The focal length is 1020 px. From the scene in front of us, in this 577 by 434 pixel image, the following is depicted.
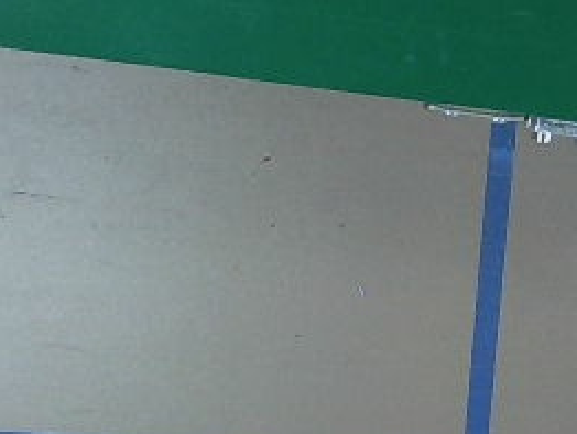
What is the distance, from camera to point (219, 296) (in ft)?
1.398

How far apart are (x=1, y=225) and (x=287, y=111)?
0.128 meters

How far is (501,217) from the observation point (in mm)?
408

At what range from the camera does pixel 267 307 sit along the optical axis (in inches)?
16.77

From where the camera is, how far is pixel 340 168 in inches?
16.02

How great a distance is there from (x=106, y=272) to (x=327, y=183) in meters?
0.099

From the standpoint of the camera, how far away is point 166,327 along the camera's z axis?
1.416 ft

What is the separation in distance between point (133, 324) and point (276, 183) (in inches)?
3.41

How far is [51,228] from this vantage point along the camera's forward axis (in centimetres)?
42.2

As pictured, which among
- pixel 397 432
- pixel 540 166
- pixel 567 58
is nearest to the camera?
pixel 567 58

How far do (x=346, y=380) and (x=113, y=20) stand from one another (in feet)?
0.617

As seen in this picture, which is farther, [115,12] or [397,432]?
[397,432]

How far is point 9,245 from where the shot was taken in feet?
1.396

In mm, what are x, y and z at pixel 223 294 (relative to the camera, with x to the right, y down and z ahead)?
(-27, 32, 426)

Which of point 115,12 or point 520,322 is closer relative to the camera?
point 115,12

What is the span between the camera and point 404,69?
32.1 centimetres

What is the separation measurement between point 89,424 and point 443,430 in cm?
15.2

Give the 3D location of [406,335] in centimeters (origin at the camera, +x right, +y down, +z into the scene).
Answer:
(4.9, 4.9, 42.5)

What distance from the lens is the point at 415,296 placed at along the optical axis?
0.420 metres

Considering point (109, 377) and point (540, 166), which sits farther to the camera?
point (109, 377)

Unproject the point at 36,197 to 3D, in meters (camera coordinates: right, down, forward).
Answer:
(-0.103, -0.008, 0.419)

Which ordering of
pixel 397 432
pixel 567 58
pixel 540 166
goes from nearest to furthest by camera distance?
pixel 567 58 < pixel 540 166 < pixel 397 432

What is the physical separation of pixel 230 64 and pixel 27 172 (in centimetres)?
12.9
